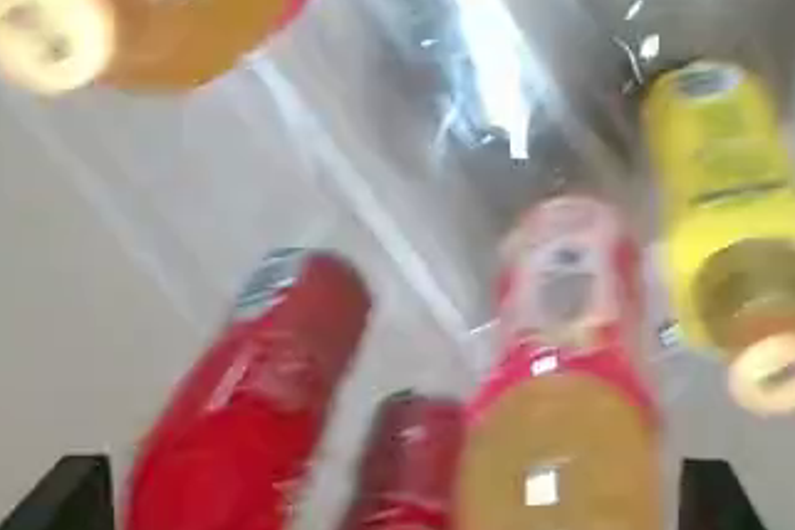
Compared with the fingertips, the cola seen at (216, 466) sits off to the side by 6 cm to the left.
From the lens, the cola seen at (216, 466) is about 27 cm away.
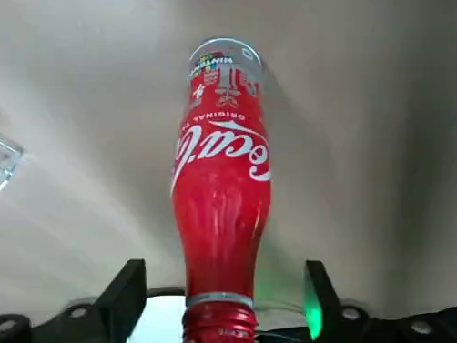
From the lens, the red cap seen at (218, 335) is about 13 cm away.
